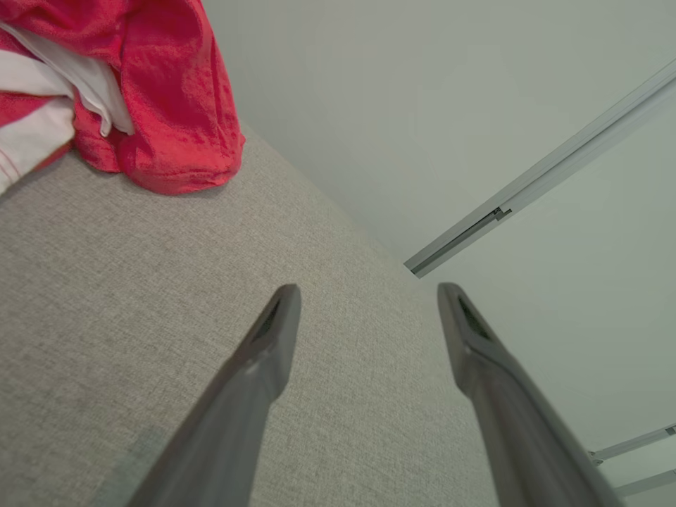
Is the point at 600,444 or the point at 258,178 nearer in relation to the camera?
the point at 258,178

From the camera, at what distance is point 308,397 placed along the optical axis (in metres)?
0.208

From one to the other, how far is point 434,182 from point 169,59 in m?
0.560

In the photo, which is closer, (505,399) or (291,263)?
(505,399)

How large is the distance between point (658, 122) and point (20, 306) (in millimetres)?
855

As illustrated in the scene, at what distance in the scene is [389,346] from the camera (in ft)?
0.971

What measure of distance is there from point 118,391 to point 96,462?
0.027 metres

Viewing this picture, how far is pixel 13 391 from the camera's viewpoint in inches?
5.09

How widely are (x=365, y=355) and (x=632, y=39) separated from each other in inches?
26.52

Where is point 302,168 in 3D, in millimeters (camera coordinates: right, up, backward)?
(-68, 164, -693)

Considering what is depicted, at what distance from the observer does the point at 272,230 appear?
28.7 cm

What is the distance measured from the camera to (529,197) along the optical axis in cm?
67.5

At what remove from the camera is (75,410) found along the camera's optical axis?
137 millimetres

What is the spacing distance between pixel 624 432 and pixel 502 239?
2.592 ft

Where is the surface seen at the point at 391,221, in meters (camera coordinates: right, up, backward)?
(0.113, 0.067, -0.732)

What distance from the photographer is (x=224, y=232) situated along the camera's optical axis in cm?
24.9

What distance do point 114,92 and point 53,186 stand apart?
0.201 feet

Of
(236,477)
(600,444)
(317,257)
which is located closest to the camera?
(236,477)

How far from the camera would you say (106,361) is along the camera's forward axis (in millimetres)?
154

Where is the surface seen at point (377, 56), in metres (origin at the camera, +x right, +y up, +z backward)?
(0.066, 0.327, -0.579)

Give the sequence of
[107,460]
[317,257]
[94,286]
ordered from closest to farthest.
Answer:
[107,460], [94,286], [317,257]

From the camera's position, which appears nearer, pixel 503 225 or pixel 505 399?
pixel 505 399

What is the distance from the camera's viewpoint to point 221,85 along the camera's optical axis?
0.222m
